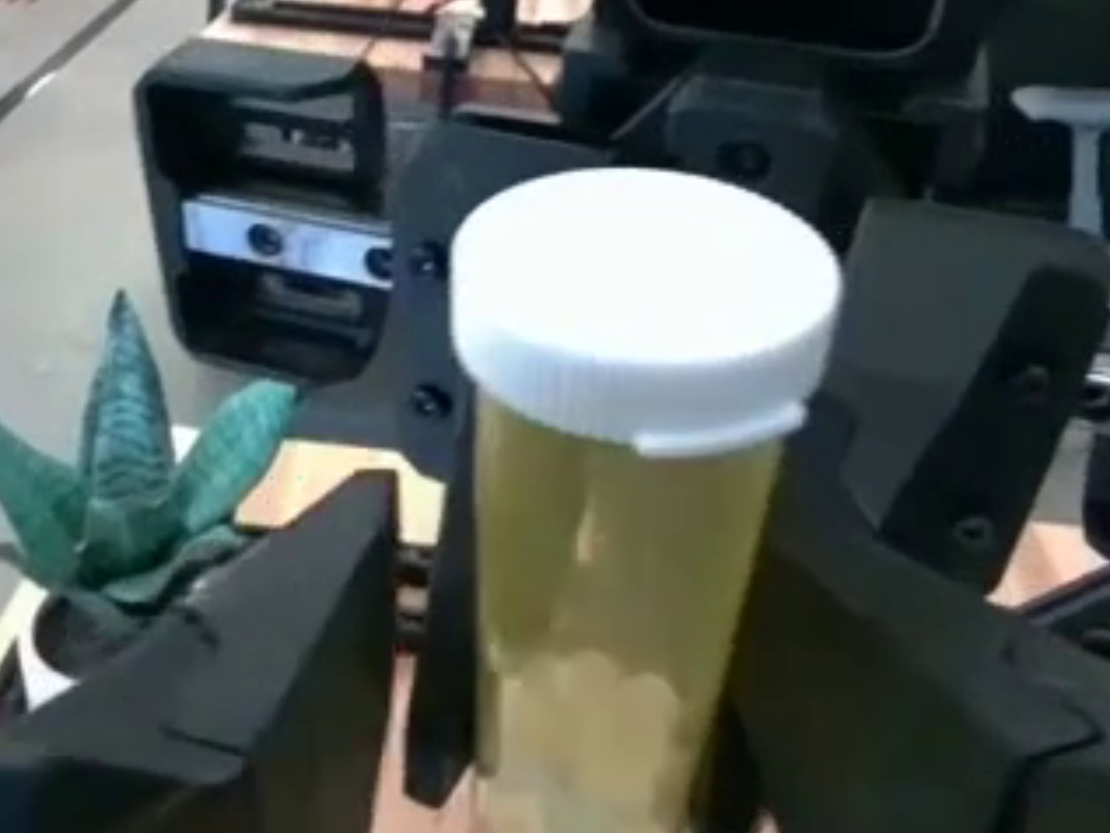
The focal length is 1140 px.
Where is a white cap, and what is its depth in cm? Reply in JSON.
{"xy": [642, 281], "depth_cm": 8.0}
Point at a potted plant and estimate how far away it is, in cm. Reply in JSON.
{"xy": [120, 516], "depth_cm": 50.0}
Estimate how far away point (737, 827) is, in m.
0.10
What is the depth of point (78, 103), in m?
3.52
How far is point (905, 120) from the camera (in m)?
0.17
